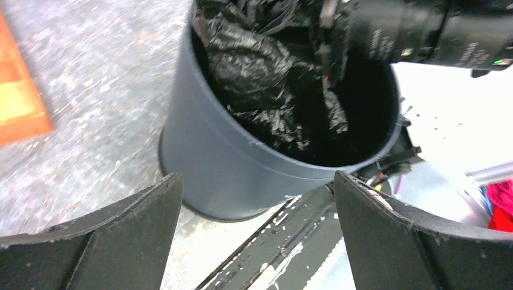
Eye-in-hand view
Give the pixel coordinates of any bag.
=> (260,66)
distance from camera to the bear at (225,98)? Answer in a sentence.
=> I can't answer that: there isn't a bear in the photo.
